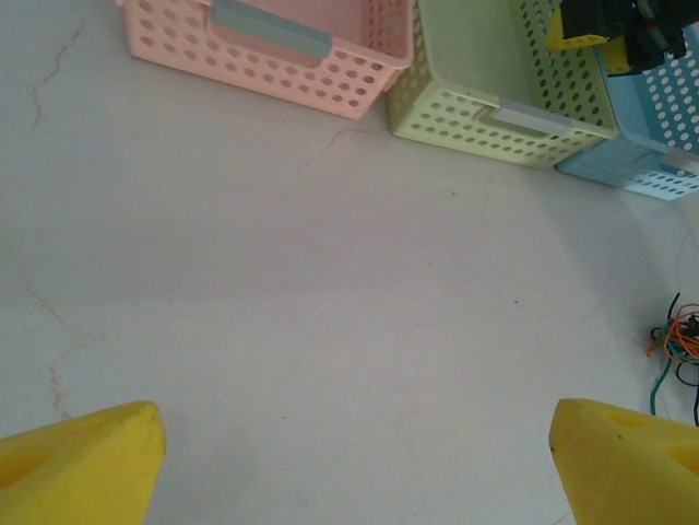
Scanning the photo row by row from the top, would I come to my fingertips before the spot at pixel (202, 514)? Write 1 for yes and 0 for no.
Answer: 1.
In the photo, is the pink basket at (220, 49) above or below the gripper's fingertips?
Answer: In the photo, the pink basket at (220, 49) is above the gripper's fingertips.
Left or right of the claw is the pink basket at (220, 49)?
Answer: Confirmed: left.
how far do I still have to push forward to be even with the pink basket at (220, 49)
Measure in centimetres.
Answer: Estimated 26.6 centimetres.
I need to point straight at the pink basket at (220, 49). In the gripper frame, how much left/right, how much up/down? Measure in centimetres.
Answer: Go 9.5 centimetres left and 7.6 centimetres up.
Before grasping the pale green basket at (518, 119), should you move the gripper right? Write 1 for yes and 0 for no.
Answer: 1
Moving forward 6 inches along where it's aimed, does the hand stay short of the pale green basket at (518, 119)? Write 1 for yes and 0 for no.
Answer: 1
